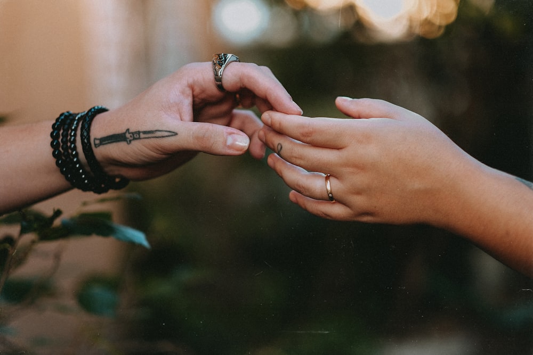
- Range to the silver ring near (221, 66) (centimetres)? Tell me briefly.
- It's 40.2 centimeters away.
- Between the silver ring near (221, 66) and the blurred leaf near (103, 228), how far is it (centimetres)? Tell me briefly.
- They're about 14.1 centimeters apart.
- Estimate how far from the lens the blurred leaf near (103, 228) is. Report lengths in centimetres. Tell me briefly.
- I'd say 37.5 centimeters.
- I need to know if the black beaded bracelet near (71, 153) is closer than 80 centimeters to the camera. (Y/N)
- Y.
- Could you estimate how far pixel (396, 163) is from the camera (centimetres)? Tell me briefly.
- Looks like 35.3 centimeters.
- If you stretched a string from the black beaded bracelet near (71, 153) straight to pixel (396, 163), how long would it be (centimetres)? Tell me briefly.
- Estimated: 23.0 centimeters.
- Distance of pixel (343, 186) from camera < 60 centimeters? (Y/N)
- Y.
